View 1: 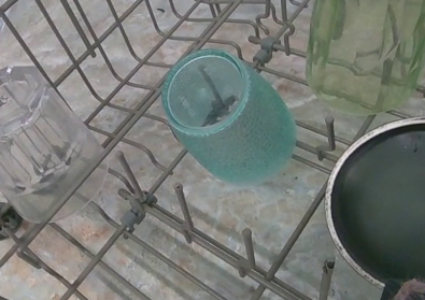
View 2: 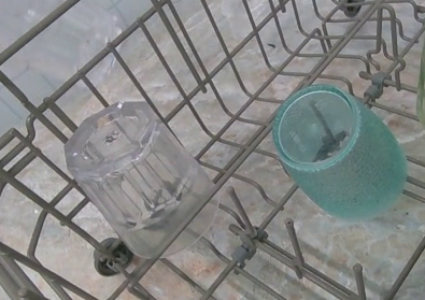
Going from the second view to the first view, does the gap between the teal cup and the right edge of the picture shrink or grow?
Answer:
grow
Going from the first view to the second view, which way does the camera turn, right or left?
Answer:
left
